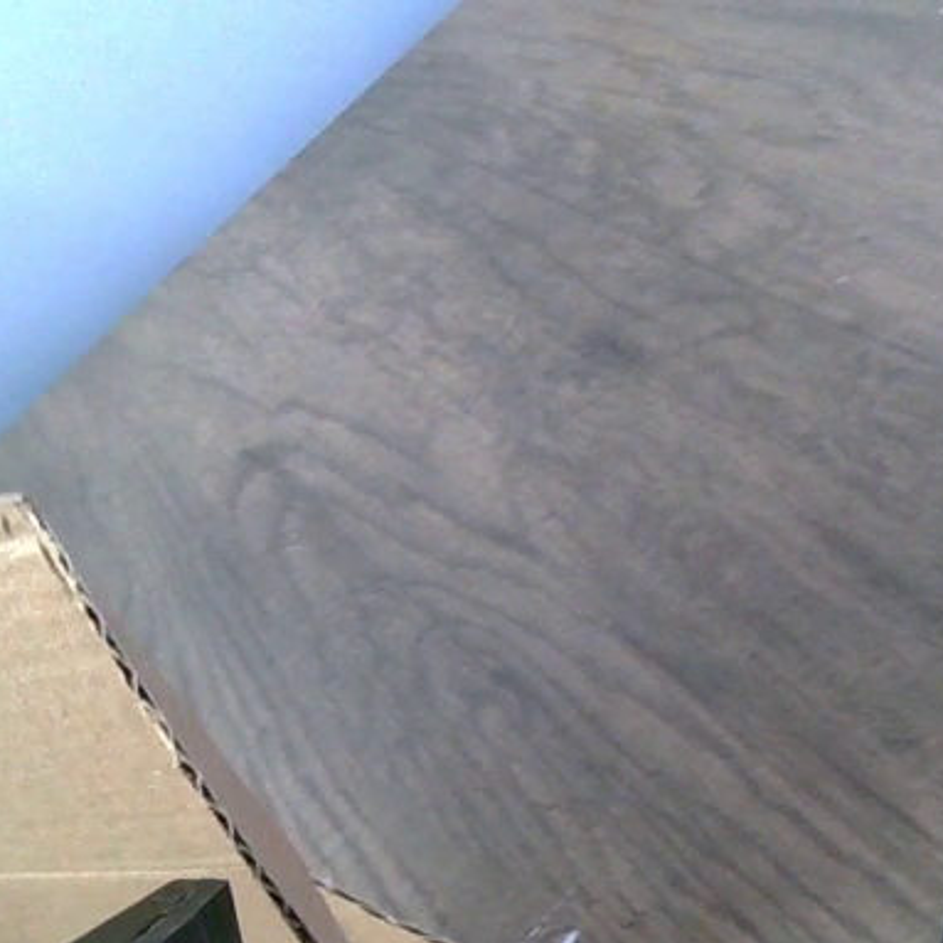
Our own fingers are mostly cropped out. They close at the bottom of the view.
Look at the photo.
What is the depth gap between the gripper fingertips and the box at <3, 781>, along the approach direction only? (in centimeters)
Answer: 3.1 centimeters along the approach axis.
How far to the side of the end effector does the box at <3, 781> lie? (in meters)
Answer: 0.078 meters to the left, roughly.
